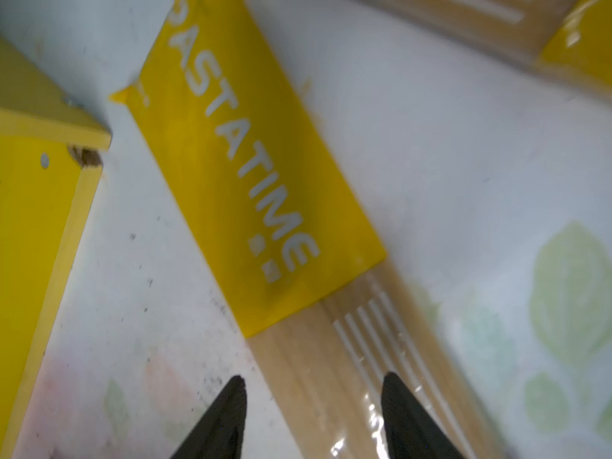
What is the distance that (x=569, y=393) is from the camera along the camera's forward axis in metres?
0.103

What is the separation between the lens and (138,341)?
190mm

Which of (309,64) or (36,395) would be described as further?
(36,395)

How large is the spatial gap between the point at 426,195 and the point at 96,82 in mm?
214

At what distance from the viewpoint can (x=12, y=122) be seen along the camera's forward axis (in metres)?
0.136

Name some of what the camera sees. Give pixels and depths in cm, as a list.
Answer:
- yellow PASTATIME pack [254, 190]: 14.3 cm

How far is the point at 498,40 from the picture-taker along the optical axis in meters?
0.101

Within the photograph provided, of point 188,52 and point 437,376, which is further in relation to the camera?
point 188,52

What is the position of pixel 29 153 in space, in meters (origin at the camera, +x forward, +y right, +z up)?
(0.191, -0.198, 0.051)

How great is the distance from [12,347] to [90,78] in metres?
0.234

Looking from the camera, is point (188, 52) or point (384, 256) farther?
point (188, 52)

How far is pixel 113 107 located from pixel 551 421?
0.284 meters

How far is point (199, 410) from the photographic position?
0.068 m

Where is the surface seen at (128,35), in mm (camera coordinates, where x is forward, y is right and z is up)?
(163, -108, 110)

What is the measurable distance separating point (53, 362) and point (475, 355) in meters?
0.331

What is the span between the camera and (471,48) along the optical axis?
0.347ft

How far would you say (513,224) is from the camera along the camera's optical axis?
10.5cm

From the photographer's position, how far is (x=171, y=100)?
6.17 inches
